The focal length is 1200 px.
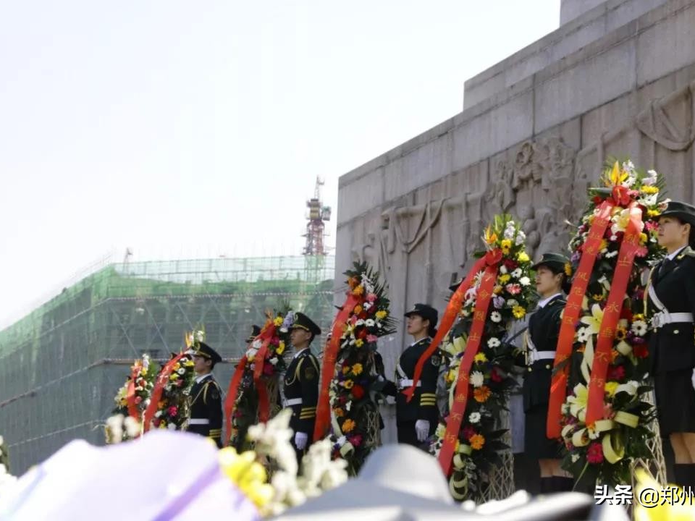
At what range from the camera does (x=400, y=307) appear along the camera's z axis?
11.0 m

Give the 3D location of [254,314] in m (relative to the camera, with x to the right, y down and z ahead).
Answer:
(-2.14, 1.24, 27.73)

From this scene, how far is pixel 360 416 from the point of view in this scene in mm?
9460

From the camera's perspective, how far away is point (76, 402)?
28787mm

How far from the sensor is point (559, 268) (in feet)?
23.5

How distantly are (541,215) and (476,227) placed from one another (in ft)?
3.46

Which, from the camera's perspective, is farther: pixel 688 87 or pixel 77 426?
pixel 77 426

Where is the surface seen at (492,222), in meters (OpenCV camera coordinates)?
(1.17, -0.31, 9.67)

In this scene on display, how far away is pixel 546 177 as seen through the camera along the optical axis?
29.4ft

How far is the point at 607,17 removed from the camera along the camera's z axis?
10122mm

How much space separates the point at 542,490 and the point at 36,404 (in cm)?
2625

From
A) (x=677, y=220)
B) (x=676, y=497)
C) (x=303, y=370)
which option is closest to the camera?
(x=676, y=497)

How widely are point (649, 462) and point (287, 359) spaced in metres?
6.78

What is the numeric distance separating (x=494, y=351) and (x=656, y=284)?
7.03 ft

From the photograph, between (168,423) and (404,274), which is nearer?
(404,274)

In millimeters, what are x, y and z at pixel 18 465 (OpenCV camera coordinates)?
(-9122, 5691, 33524)

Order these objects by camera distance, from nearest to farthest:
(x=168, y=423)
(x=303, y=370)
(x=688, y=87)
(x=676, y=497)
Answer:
(x=676, y=497) → (x=688, y=87) → (x=303, y=370) → (x=168, y=423)

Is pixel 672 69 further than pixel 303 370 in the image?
No

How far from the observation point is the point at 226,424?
37.9ft

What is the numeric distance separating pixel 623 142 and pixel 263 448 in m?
7.04

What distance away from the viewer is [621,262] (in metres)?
6.07

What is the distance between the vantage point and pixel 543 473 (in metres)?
7.20

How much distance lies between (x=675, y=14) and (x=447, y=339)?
2669 millimetres
